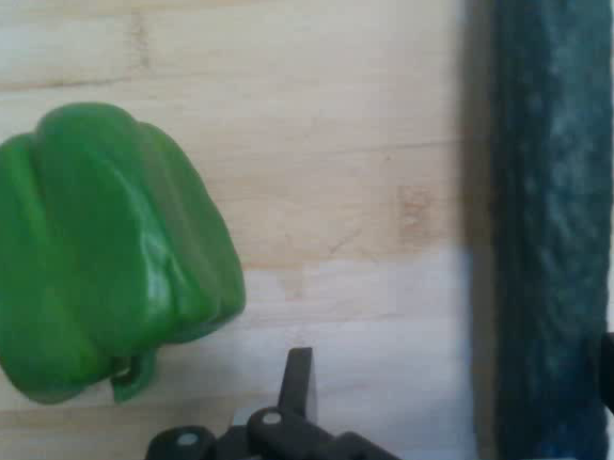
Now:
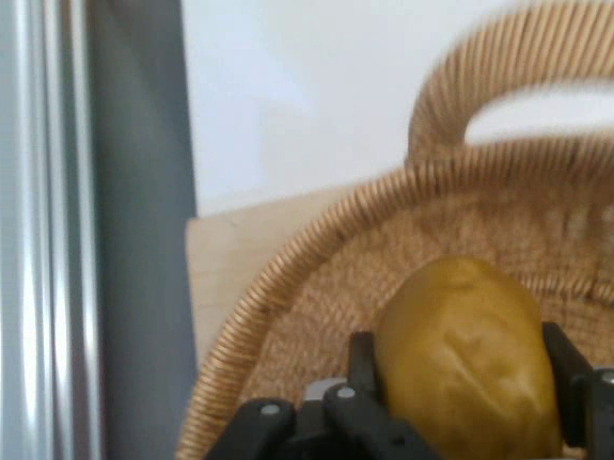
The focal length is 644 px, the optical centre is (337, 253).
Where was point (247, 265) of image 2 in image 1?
out of view
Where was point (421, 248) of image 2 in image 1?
out of view
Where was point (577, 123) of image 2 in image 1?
out of view
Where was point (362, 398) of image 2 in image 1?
on the gripper
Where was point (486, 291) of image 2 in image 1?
out of view
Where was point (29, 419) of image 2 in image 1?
out of view
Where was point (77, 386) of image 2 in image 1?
out of view
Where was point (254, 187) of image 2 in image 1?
out of view
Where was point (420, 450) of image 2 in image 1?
on the gripper
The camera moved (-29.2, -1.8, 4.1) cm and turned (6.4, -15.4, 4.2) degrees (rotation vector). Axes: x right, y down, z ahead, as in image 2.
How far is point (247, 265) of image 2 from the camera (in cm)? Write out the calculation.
Match in image 1: out of view, so can't triangulate
Estimated depth ≈ 33.1 cm
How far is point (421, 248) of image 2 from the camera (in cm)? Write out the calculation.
Match in image 1: out of view, so can't triangulate
Estimated depth ≈ 27.3 cm
